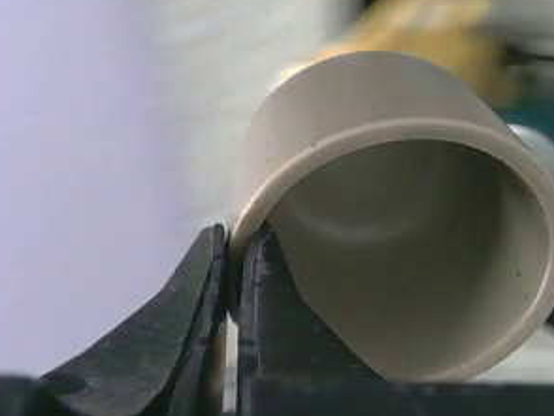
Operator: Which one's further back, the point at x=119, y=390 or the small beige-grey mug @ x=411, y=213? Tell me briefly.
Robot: My answer is the small beige-grey mug @ x=411, y=213.
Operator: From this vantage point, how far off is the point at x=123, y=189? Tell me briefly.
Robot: Looks like 0.925 m.
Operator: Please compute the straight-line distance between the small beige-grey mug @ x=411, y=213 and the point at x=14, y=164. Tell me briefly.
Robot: Approximately 0.767 m.
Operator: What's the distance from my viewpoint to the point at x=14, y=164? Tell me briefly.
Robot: Looks like 0.868 m.
